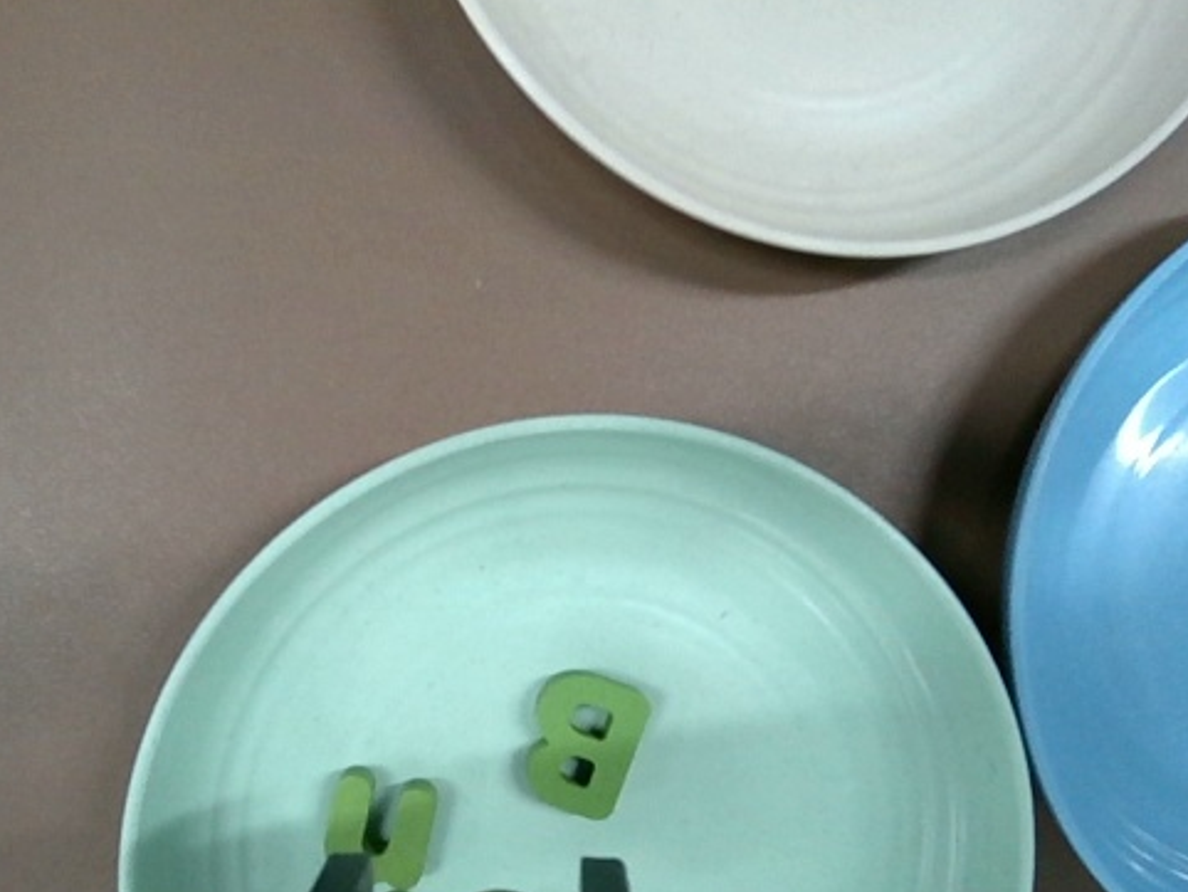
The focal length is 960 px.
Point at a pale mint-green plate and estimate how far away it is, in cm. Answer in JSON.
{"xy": [818, 826], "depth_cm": 23.1}
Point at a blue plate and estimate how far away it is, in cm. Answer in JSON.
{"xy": [1164, 522], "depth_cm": 23.4}
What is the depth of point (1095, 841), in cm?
22.2
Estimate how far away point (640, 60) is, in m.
0.214
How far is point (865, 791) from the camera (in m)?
0.228
